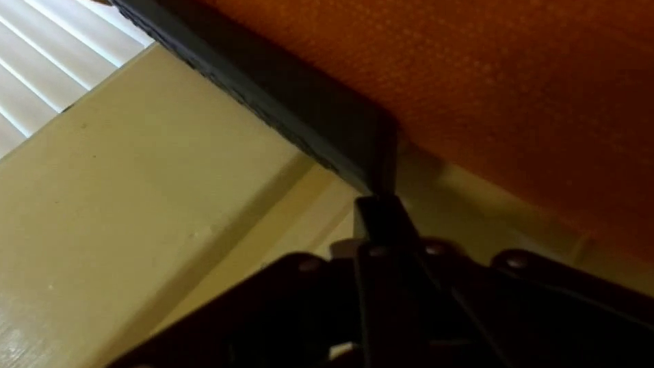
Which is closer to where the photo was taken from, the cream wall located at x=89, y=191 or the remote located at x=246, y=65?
The remote.
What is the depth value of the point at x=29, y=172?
9.0 inches.
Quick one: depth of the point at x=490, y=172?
6.8 inches.
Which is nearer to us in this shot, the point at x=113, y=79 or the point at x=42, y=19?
The point at x=113, y=79.
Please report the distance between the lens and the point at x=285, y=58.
7.4 inches.
